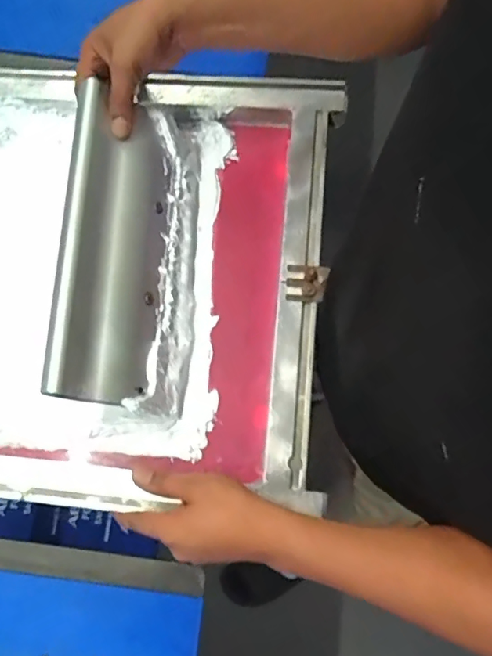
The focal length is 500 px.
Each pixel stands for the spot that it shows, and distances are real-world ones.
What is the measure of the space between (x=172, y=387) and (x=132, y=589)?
241mm

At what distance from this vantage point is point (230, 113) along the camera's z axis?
1.947 ft

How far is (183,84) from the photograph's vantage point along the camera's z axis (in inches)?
23.15

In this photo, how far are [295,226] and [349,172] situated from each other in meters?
0.24

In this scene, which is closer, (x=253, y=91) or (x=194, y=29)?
(x=194, y=29)

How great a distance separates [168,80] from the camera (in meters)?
0.59

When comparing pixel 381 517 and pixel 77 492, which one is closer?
pixel 77 492

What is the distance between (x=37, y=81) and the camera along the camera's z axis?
585 mm

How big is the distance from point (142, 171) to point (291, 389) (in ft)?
0.84

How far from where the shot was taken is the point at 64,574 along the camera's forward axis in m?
0.52

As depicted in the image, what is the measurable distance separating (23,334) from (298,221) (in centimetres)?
32.6

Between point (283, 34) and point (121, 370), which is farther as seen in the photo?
point (283, 34)

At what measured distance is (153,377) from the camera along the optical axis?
0.47 metres

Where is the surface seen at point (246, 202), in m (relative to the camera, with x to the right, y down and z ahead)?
(-0.002, -0.135, 0.579)

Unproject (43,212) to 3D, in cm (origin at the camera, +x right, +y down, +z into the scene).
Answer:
(-24.2, -13.4, 59.8)

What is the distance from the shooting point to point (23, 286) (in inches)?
22.49

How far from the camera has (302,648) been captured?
140.6 centimetres

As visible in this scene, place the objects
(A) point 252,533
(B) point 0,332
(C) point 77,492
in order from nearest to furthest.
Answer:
(A) point 252,533 → (C) point 77,492 → (B) point 0,332

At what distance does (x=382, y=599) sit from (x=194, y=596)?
0.24 m

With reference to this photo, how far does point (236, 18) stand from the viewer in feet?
1.60

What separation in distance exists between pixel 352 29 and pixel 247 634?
1494 millimetres

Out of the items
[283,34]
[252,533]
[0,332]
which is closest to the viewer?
[252,533]

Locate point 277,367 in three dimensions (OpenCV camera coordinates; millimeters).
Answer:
(29, 41, 493)
